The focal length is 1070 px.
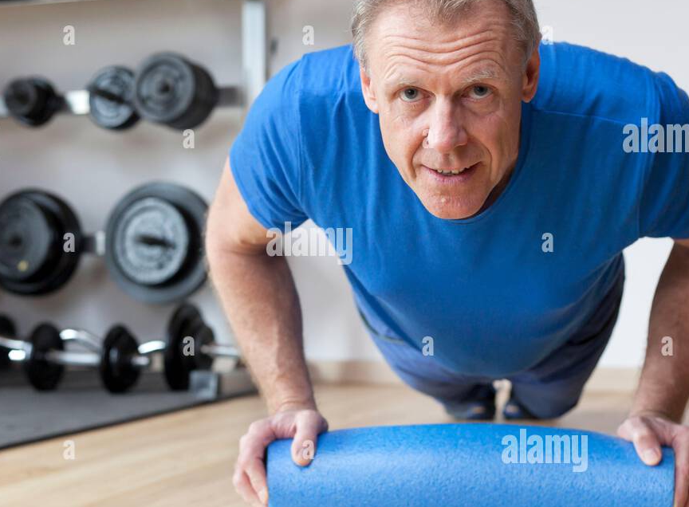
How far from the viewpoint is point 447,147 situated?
1203mm

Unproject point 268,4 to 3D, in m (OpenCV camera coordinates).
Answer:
(-0.25, -0.81, 3.49)

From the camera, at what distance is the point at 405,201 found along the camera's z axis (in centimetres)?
142

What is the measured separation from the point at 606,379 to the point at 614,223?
6.50 feet

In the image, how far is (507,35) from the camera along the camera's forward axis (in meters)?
1.22

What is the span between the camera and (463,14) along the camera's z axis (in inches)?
47.0

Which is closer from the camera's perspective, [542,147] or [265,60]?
[542,147]

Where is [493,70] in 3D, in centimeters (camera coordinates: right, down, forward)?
(16, -20, 120)

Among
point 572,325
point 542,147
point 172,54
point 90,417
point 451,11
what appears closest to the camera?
point 451,11

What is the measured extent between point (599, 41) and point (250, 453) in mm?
2330

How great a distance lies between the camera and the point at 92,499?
1.79 metres

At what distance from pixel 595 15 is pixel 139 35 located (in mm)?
1566

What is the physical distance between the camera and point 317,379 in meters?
3.63

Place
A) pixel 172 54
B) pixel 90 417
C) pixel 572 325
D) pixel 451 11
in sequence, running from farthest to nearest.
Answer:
pixel 172 54 → pixel 90 417 → pixel 572 325 → pixel 451 11

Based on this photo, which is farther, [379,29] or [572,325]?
[572,325]

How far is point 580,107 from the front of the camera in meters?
1.42

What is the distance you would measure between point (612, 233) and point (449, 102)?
1.30 ft

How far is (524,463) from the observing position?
1367 millimetres

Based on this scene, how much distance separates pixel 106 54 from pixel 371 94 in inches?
108

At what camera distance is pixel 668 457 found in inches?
54.2

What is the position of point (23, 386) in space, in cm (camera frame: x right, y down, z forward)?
(-100, 42, 332)

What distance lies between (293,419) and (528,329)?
42 centimetres

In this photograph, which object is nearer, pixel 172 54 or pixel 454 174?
pixel 454 174
